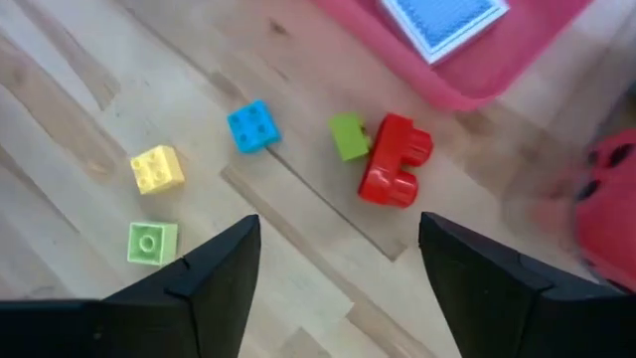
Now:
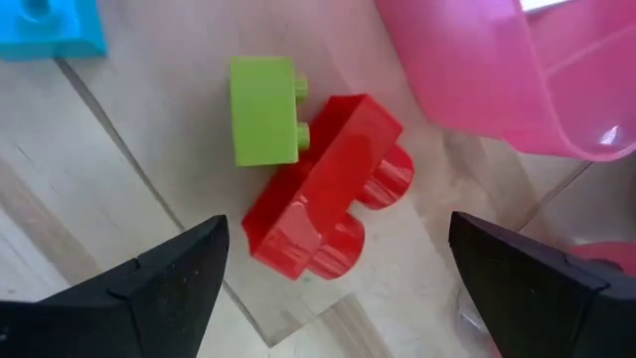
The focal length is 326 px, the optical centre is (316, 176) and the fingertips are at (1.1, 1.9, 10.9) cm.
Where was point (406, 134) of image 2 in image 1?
[431, 124]
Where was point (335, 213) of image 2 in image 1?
[393, 171]
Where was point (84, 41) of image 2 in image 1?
[275, 135]
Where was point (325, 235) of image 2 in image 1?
[392, 184]
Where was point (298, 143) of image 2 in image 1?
[366, 145]
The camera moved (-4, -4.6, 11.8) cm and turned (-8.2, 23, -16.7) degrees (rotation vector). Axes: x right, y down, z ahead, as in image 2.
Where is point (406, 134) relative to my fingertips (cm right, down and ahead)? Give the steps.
Same point in image 1: (431, 124)
Lens distortion: small
With the camera's turn undone = (431, 124) rotated by (8.2, -23, 16.7) degrees = (315, 96)
Disparity in x = 315 - 406 = -91 px
Pixels from centre = 315 - 316 = -1 px
Depth = (focal length * move right - pixels from centre * move ahead) / disparity = (326 * (-4) - (-1) * 11.8) / (-91) = (-1304 - (-11.8)) / (-91) = -1292.2 / (-91) = 14.2 cm
Right of the camera = (x - centre x) * depth / focal length = (406 - 316) * 14.2 / 326 = 3.9 cm
Down from the camera = (y - centre y) * depth / focal length = (134 - 176) * 14.2 / 326 = -1.8 cm
From the fingertips = (right, down, depth) - fingertips = (3.9, -1.8, 14.2) - (1.1, 1.9, 10.9) = (2.8, -3.7, 3.3) cm
Is that point where the fingertips would close? no
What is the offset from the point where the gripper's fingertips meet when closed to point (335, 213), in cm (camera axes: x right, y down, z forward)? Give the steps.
Same point in image 1: (393, 171)
Lens distortion: small
With the camera's turn undone = (393, 171) rotated by (8.2, -23, 16.7) degrees = (267, 128)
Disparity in y = 128 - 213 = -85 px
Pixels from centre = 128 - 176 = -48 px
Depth = (focal length * move down - pixels from centre * move ahead) / disparity = (326 * (-4.6) - (-48) * 11.8) / (-85) = (-1499.6 - (-566.4)) / (-85) = -933.2 / (-85) = 11.0 cm
Right of the camera = (x - centre x) * depth / focal length = (335 - 316) * 11.0 / 326 = 0.6 cm
Down from the camera = (y - centre y) * depth / focal length = (213 - 176) * 11.0 / 326 = 1.2 cm
From the fingertips = (right, down, depth) - fingertips = (0.6, 1.2, 11.0) - (1.1, 1.9, 10.9) = (-0.5, -0.7, 0.1) cm
Is that point where the fingertips would close? yes
